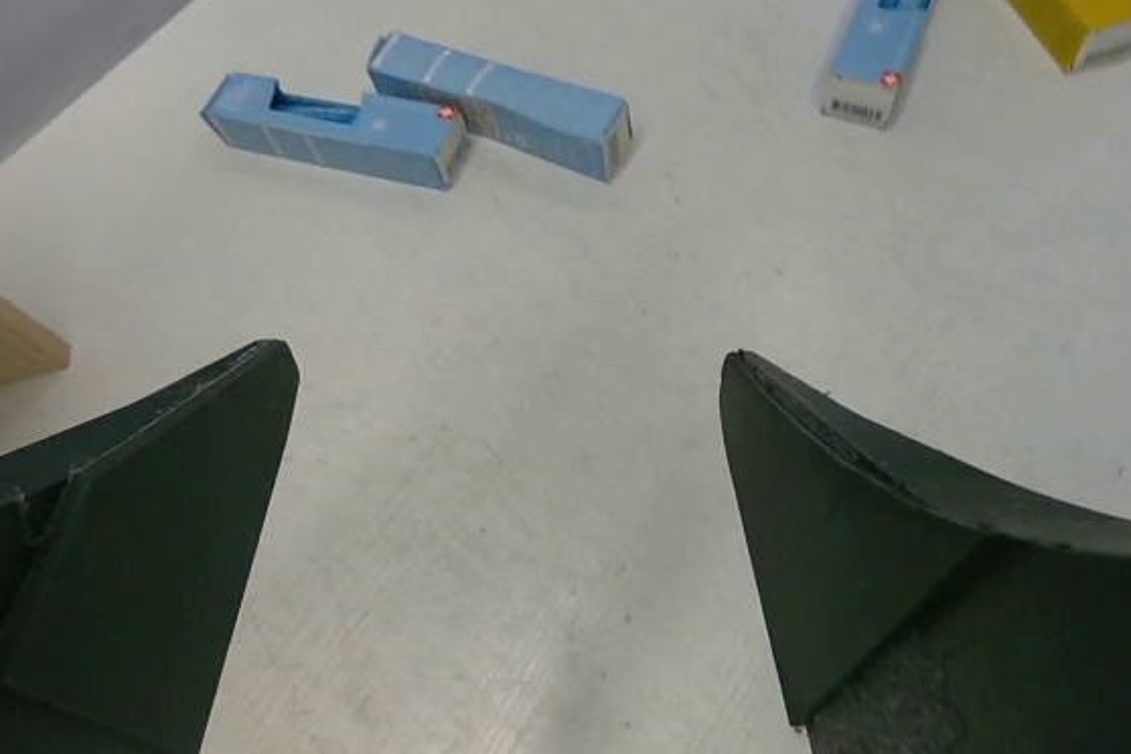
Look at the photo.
Q1. Turned upside down by a half turn, would the image show the yellow carton at column 1087, row 13 in its left half?
A1. Yes.

Q2. Counting pixel columns from the left edge, does the yellow carton at column 1087, row 13 come after the middle column?
A2. Yes.

